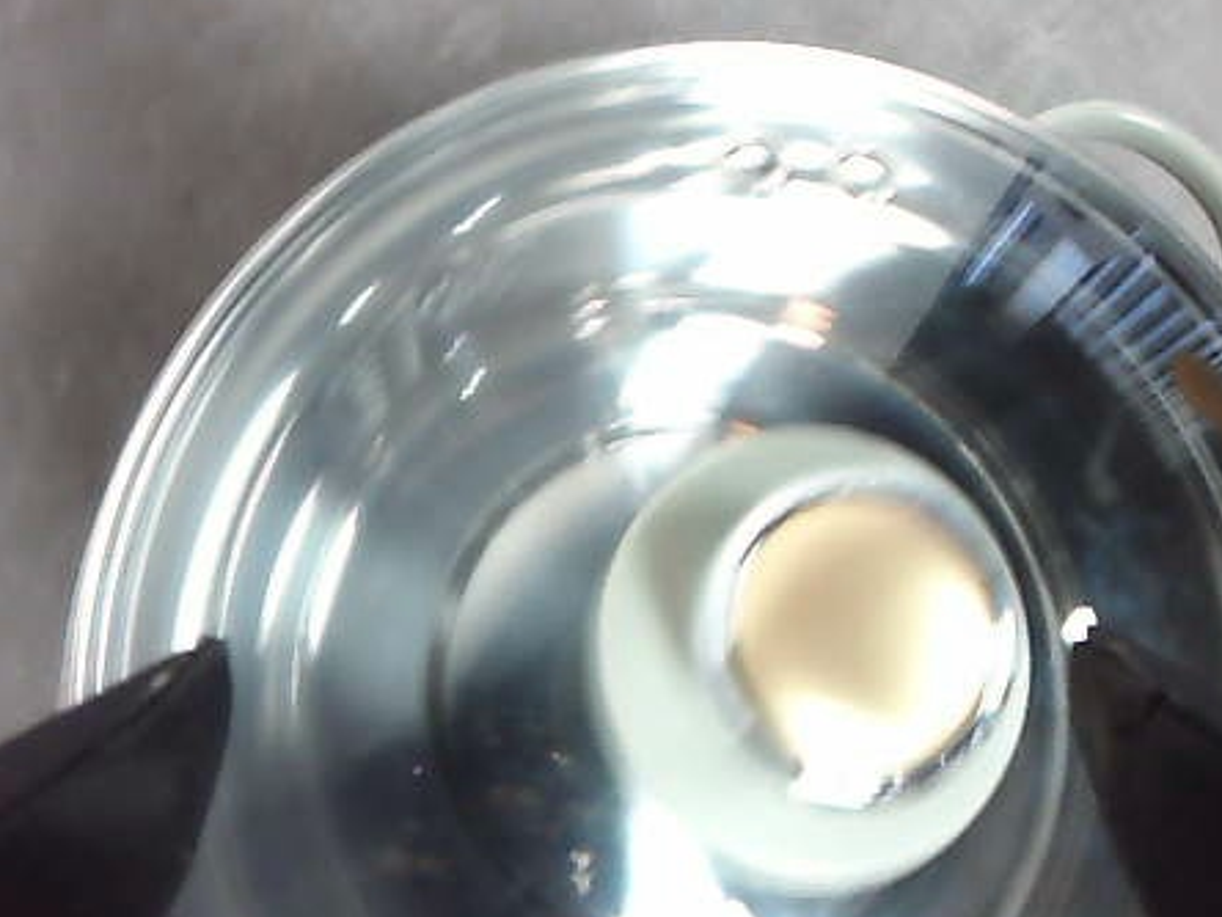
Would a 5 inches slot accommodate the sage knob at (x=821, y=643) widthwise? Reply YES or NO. YES
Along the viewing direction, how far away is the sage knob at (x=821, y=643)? ~18 centimeters
